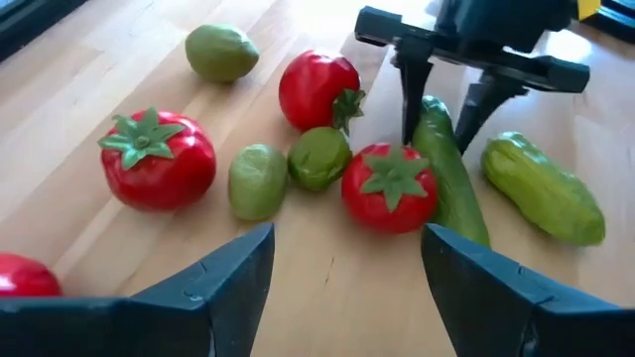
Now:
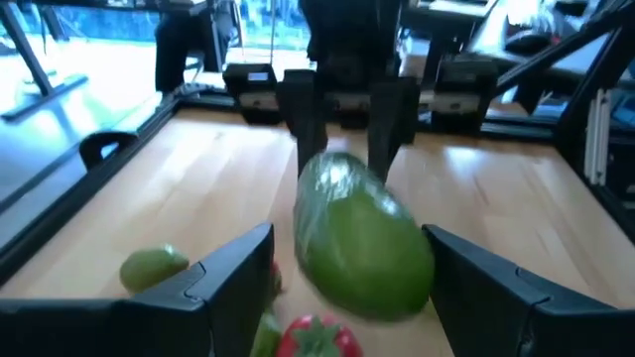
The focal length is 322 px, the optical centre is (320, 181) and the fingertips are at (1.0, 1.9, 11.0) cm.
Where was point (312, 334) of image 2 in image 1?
[388, 163]
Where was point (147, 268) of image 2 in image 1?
[217, 45]
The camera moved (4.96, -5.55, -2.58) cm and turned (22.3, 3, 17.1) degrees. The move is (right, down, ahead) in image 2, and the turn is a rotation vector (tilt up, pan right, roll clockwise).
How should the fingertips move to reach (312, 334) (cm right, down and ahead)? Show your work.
Same point in image 1: (388, 163)
Lens distortion: small
With the camera's turn undone = (388, 163) rotated by (-22.3, -3, -17.1) degrees = (384, 272)
Parallax in x = 384 - 312 = 72 px
Pixels from centre = 384 - 320 = 64 px
Depth = (focal length · move right - pixels from centre · move ahead) / parallax = (322 · 4.96 - 64 · (-2.58)) / 72 = (1597.12 - (-165.12)) / 72 = 1762.24 / 72 = 24.5 cm
Right of the camera = (x - centre x) · depth / focal length = (312 - 320) · 24.5 / 322 = -0.6 cm
Down from the camera = (y - centre y) · depth / focal length = (334 - 181) · 24.5 / 322 = 11.6 cm
From the fingertips = (right, down, depth) - fingertips = (-0.6, 11.6, 24.5) - (1.0, 1.9, 11.0) = (-1.6, 9.7, 13.5) cm
Would closing now pinch that exact spot? no
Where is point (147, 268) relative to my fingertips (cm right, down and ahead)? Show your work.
Same point in image 1: (217, 45)
Lens distortion: small
With the camera's turn undone = (217, 45) rotated by (-22.3, -3, -17.1) degrees = (189, 211)
Parallax in y = 211 - 268 = -57 px
Pixels from centre = 211 - 181 = 30 px
Depth = (focal length · move down - pixels from centre · move ahead) / parallax = (322 · (-5.55) - 30 · (-2.58)) / (-57) = (-1787.1 - (-77.4)) / (-57) = -1709.7 / (-57) = 30.0 cm
Right of the camera ≈ -16.3 cm
Down from the camera ≈ 8.1 cm
From the fingertips = (right, down, depth) - fingertips = (-16.3, 8.1, 30.0) - (1.0, 1.9, 11.0) = (-17.3, 6.2, 19.0) cm
Would closing now pinch that exact spot? no
